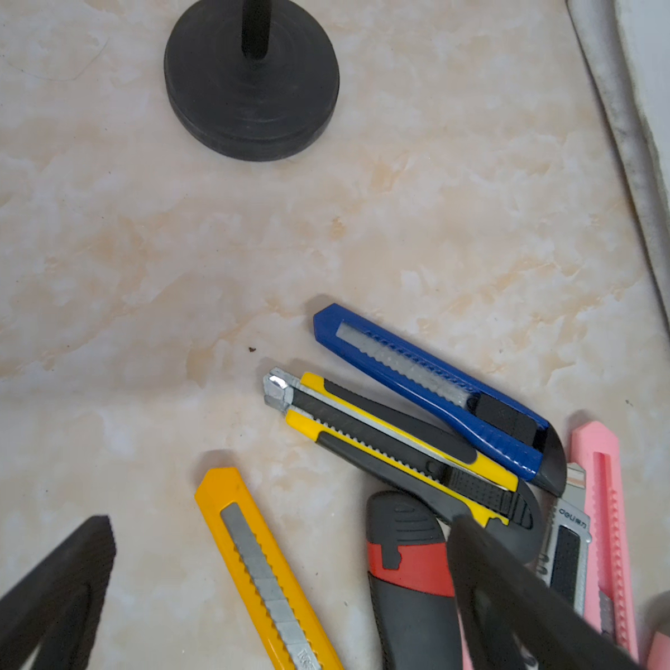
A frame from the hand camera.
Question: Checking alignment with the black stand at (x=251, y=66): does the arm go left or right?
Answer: left

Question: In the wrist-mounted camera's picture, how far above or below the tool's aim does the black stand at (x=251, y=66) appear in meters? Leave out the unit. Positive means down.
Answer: -0.117

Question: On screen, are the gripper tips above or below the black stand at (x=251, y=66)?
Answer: below

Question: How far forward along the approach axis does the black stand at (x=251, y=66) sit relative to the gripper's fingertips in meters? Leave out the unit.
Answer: 0.206

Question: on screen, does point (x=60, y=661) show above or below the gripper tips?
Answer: below

